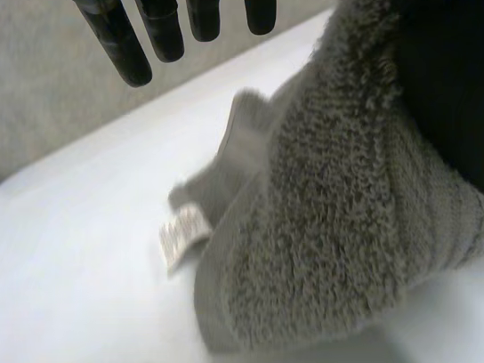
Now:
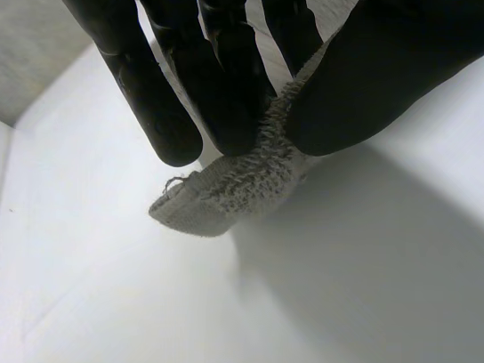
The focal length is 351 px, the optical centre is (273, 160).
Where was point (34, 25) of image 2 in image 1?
[54, 98]
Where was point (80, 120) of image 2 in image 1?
[48, 212]
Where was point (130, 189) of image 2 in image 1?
[39, 342]
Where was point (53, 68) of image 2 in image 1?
[58, 139]
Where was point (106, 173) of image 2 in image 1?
[32, 300]
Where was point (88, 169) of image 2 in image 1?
[21, 284]
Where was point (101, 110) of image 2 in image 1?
[70, 211]
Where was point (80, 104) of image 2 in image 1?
[58, 192]
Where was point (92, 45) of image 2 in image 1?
[102, 127]
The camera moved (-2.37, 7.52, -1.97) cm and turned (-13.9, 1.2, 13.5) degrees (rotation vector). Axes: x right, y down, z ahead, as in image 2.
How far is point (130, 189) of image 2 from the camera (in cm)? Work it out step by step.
In image 1: (39, 342)
Lens distortion: small
Corrected for the turn = (39, 342) rotated by (13.9, -1.2, -13.5) degrees = (88, 291)
Parallax in y = 291 - 189 = 102 px
Pixels from centre = 291 - 160 = 131 px
Depth = (focal length * move down - pixels from centre * move ahead) / parallax = (351 * 7.52 - 131 * (-1.97)) / 102 = (2639.52 - (-258.07)) / 102 = 2897.59 / 102 = 28.4 cm
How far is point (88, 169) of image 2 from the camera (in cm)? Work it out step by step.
In image 1: (21, 284)
Lens distortion: small
Corrected for the turn = (21, 284) rotated by (13.9, -1.2, -13.5) degrees = (53, 248)
Parallax in y = 248 - 169 = 79 px
Pixels from centre = 248 - 160 = 88 px
Depth = (focal length * move down - pixels from centre * move ahead) / parallax = (351 * 7.52 - 88 * (-1.97)) / 79 = (2639.52 - (-173.36)) / 79 = 2812.88 / 79 = 35.6 cm
